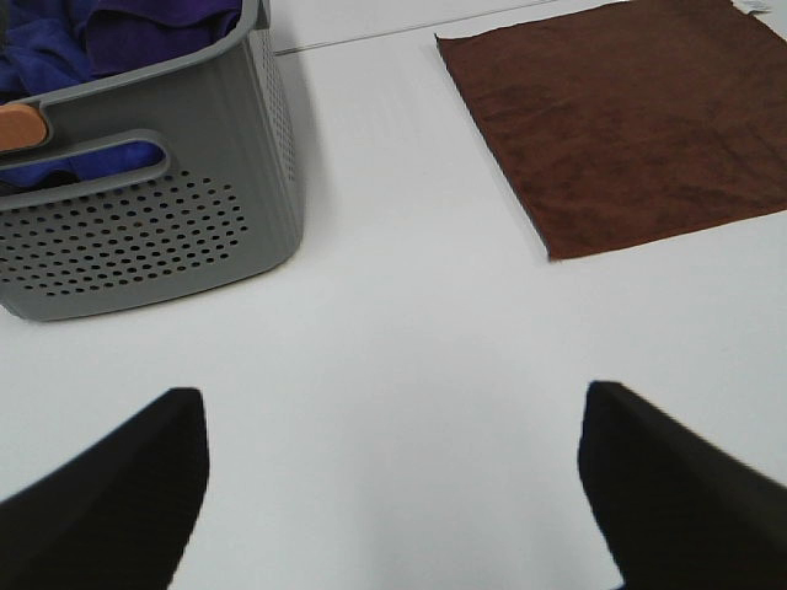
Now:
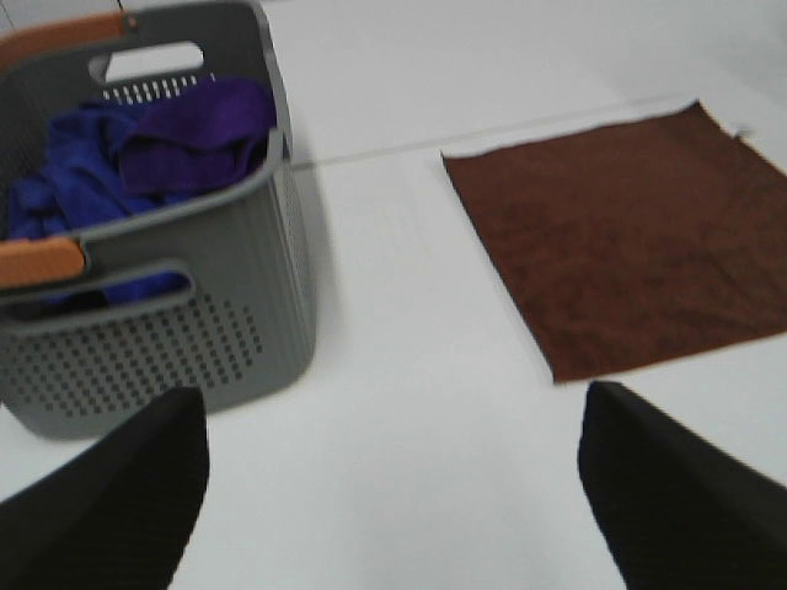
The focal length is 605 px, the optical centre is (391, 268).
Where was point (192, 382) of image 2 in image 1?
[176, 263]
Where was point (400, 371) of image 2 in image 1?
[391, 256]
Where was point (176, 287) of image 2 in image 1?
[150, 160]
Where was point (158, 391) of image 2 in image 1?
[140, 270]
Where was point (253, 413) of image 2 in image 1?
[242, 298]
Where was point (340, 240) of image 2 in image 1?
[327, 127]
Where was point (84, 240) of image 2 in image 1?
[43, 103]
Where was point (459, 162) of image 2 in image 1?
[454, 43]
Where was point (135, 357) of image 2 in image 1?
[113, 235]
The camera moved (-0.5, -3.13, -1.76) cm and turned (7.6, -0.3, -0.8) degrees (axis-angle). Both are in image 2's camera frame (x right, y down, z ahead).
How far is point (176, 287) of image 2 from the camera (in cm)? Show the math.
Match in image 1: (150, 160)
Lens distortion: small
Corrected for the turn = (150, 160) rotated by (-7.6, 0.3, 0.8) degrees = (158, 238)
Shift in y = 238 - 287 = -49 px
Pixels from centre = 238 - 268 = -30 px
Depth = (focal length · move down - pixels from centre · move ahead) / shift = (605 · (-3.13) - (-30) · (-1.76)) / (-49) = (-1893.65 - 52.8) / (-49) = -1946.45 / (-49) = 39.7 cm
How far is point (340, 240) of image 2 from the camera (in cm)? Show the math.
Match in image 1: (327, 127)
Lens distortion: small
Corrected for the turn = (327, 127) rotated by (-7.6, 0.3, 0.8) degrees = (333, 209)
Shift in y = 209 - 240 = -31 px
Pixels from centre = 209 - 268 = -59 px
Depth = (focal length · move down - pixels from centre · move ahead) / shift = (605 · (-3.13) - (-59) · (-1.76)) / (-31) = (-1893.65 - 103.84) / (-31) = -1997.49 / (-31) = 64.4 cm
